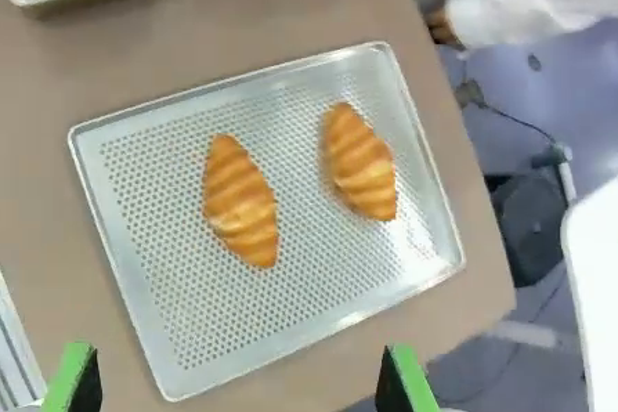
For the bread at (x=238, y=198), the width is 7 cm.
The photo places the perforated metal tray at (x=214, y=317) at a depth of 53 cm.
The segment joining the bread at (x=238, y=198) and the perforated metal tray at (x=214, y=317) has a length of 13 cm.
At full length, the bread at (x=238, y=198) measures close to 13 cm.
